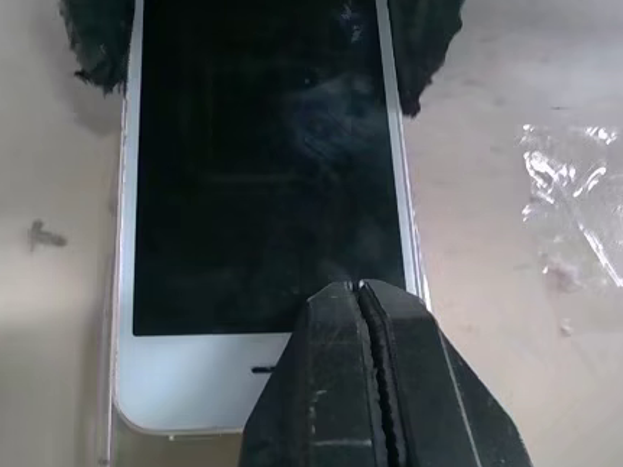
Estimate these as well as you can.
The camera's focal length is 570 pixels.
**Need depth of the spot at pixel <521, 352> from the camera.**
Approximately 0.106 m.

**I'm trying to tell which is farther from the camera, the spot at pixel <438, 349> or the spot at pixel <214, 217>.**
That would be the spot at pixel <214, 217>.

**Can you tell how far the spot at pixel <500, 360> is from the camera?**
0.104 m or so.

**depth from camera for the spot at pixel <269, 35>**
Its depth is about 0.118 m.

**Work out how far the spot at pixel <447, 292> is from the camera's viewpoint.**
The spot at pixel <447, 292> sits about 0.111 m away.

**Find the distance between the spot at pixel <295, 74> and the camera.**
I'd estimate 0.117 m.

